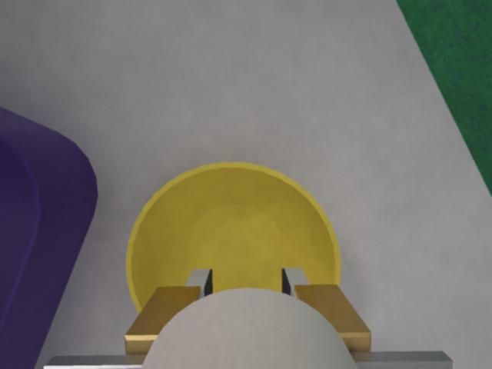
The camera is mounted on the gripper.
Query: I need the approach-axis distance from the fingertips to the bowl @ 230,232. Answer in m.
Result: 0.037 meters
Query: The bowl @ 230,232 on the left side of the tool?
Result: Yes
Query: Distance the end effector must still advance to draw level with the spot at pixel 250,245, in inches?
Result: 1.4 inches
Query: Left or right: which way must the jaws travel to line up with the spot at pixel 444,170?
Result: Right
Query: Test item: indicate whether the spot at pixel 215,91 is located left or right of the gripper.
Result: Left
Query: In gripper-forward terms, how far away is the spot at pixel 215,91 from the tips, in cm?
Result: 4.0 centimeters
